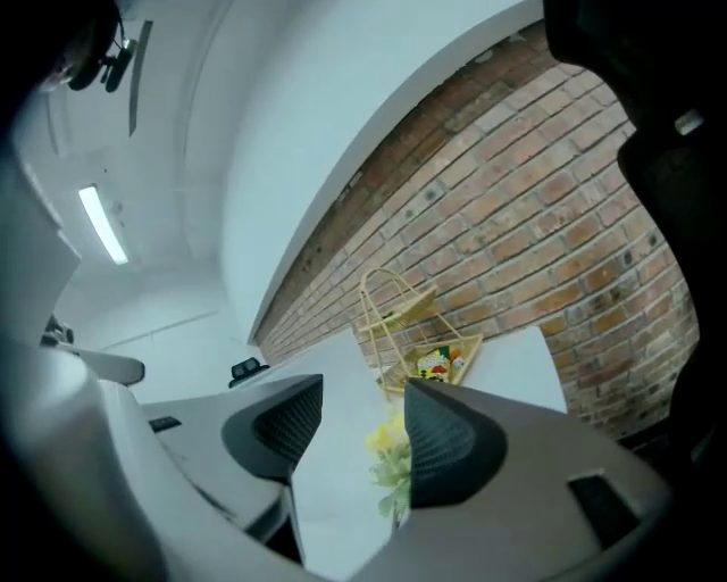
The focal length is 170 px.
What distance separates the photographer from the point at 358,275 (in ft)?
2.227

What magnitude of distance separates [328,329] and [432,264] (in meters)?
0.648

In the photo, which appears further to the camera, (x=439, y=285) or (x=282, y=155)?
(x=282, y=155)

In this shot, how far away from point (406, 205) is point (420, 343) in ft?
1.509

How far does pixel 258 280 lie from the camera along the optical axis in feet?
3.535

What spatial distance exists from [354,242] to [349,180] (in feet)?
0.748

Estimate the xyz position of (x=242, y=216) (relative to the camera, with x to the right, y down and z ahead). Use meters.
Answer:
(-0.865, -0.525, 1.032)

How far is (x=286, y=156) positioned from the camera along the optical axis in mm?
564

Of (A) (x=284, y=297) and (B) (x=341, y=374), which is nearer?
(B) (x=341, y=374)

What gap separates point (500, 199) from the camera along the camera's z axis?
1.058 feet

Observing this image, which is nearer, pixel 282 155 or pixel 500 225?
pixel 500 225

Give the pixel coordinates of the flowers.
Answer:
(392,456)

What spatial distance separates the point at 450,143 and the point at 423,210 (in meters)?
0.205

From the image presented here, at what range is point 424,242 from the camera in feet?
1.574

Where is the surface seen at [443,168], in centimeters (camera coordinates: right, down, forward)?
(21.9, -32.7, 38.4)

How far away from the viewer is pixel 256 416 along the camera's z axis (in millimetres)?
50

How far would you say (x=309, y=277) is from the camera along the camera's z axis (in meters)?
0.906

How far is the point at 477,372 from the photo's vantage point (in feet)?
1.105
